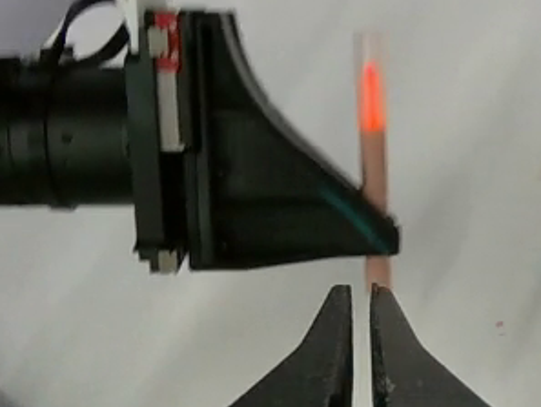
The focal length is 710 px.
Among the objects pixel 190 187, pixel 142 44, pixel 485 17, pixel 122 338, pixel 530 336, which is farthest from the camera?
pixel 122 338

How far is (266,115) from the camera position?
0.28 m

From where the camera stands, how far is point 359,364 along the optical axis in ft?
0.33

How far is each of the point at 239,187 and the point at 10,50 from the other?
576 millimetres

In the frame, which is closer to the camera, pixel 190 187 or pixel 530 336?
pixel 190 187

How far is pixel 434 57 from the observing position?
1.608 ft

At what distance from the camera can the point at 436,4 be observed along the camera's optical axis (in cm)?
51.1

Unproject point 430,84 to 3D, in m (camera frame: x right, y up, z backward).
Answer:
(0.110, 0.082, -0.481)

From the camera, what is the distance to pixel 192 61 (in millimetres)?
260

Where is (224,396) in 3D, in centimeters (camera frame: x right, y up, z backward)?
(-2.7, -12.1, -45.3)

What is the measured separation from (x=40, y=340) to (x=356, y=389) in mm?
500

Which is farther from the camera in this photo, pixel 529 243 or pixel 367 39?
pixel 367 39

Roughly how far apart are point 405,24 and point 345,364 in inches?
17.65

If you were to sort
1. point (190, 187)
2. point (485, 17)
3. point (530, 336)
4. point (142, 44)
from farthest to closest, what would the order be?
point (485, 17) > point (530, 336) > point (190, 187) > point (142, 44)

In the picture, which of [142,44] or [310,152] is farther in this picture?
[310,152]

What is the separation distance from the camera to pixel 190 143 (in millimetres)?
264

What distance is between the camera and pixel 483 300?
1.297 ft

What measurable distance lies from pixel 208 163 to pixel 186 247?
3.4cm

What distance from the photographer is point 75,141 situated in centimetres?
27.1

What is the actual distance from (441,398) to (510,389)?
1.007ft

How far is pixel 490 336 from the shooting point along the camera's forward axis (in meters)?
0.38

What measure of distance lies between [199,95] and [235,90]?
0.01 meters

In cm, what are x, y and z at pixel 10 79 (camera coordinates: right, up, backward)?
(-9.5, 4.6, -27.8)
